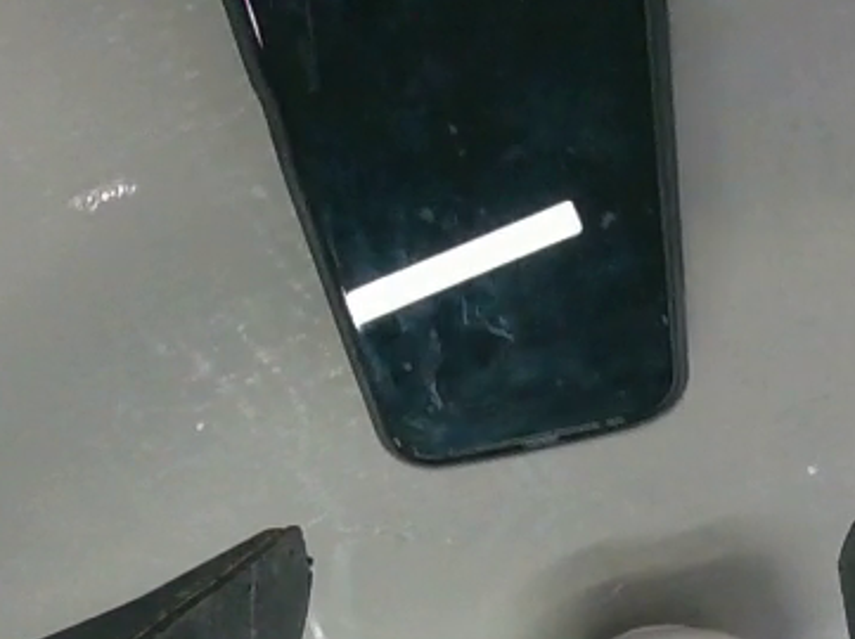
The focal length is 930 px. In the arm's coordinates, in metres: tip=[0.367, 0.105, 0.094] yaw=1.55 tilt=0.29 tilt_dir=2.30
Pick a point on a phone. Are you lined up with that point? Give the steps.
Phone: at (448, 24)
Spot straight below the gripper: (504, 320)
Offset right in the image ≈ -0.006 m
Offset up in the image ≈ 0.062 m
Image right, in the arm's axes = (cos(yaw), sin(yaw)) = (cos(1.55), sin(1.55)) = (0.021, 1.000)
Image up, in the arm's axes = (-sin(yaw), cos(yaw)) = (-1.000, 0.021)
Move = offset right × image right + offset up × image up = -0.006 × (0.021, 1.000) + 0.062 × (-1.000, 0.021) = (-0.062, -0.005) m
Target = tip + move = (0.367, 0.105) + (-0.062, -0.005) = (0.305, 0.100) m
Length of the move = √((-0.062)² + (-0.005)²) = 0.062 m
Lined up (within 0.02 m)? 0.062 ≥ 0.02, so no
